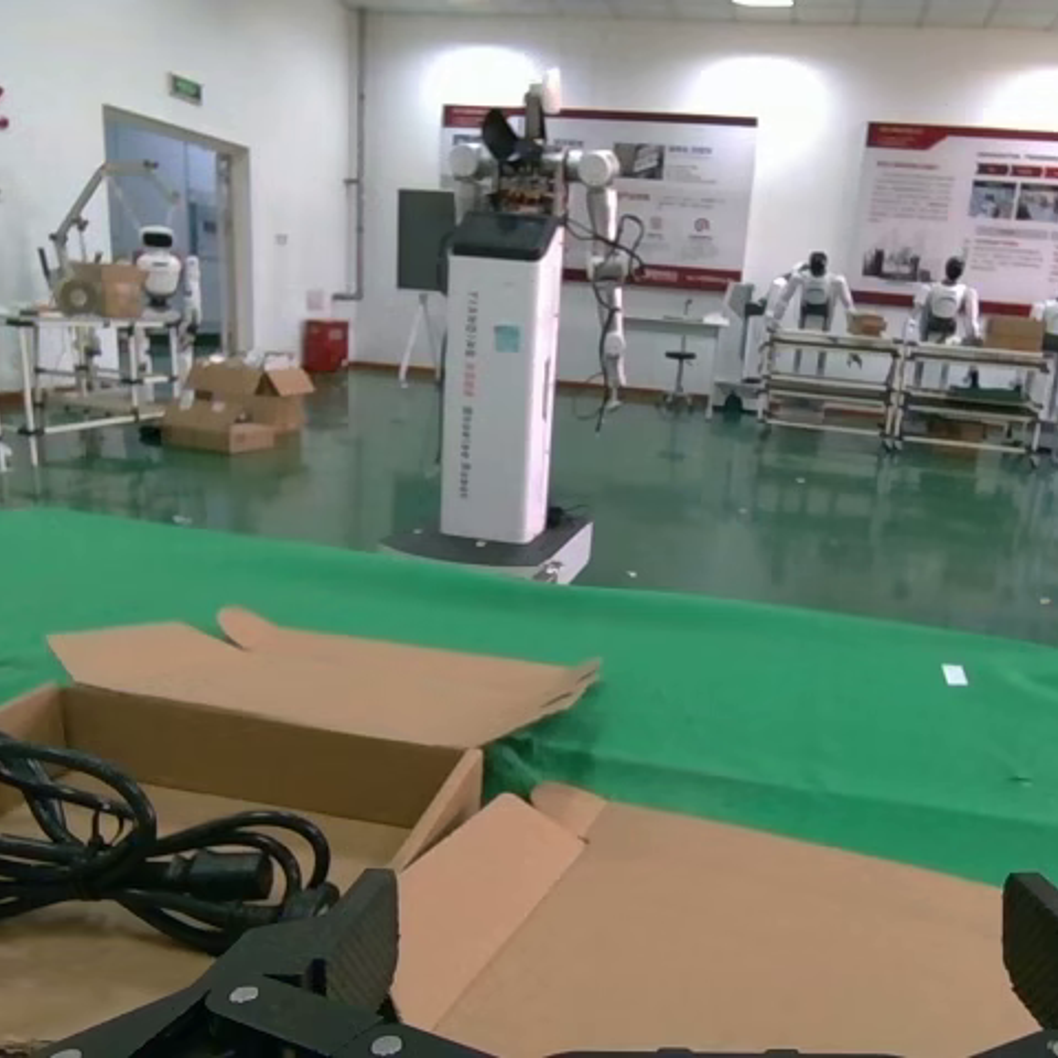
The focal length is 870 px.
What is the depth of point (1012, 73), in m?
5.912
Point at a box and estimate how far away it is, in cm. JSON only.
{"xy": [1010, 331], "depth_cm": 588.3}
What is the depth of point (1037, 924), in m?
0.136
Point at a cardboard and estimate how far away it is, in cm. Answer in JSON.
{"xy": [569, 924], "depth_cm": 37.8}
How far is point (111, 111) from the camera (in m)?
5.247
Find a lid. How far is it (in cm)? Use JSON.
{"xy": [397, 693], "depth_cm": 56.9}
